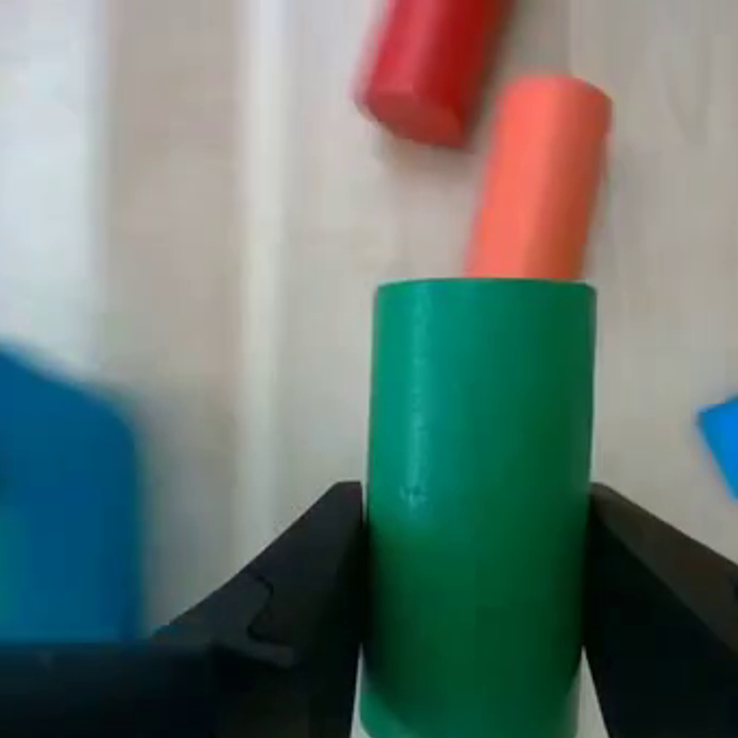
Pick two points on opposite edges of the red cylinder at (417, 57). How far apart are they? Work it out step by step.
Actual size ≈ 3.2 cm
Opposite edges: (369, 43), (487, 79)
Size in the image = √((487 − 369)² + (79 − 43)²) = 123 px
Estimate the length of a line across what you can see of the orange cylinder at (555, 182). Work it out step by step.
Actual size ≈ 2.8 cm
Opposite edges: (485, 169), (598, 190)
Size in the image = √((598 − 485)² + (190 − 169)²) = 115 px
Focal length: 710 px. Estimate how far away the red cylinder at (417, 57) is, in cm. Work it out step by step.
Depth = focal length × actual size / size in the image = 710 × 3.2 / 123 = 18.5 cm
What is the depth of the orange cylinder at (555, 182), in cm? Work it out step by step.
Depth = focal length × actual size / size in the image = 710 × 2.8 / 115 = 17.3 cm
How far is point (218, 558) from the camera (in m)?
0.201
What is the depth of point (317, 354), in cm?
20.1
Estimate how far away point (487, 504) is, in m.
0.082
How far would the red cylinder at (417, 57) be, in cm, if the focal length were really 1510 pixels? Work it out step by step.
Depth = focal length × actual size / size in the image = 1510 × 3.2 / 123 = 39.3 cm
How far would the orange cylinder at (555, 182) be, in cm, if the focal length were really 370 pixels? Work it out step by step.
Depth = focal length × actual size / size in the image = 370 × 2.8 / 115 = 9.0 cm
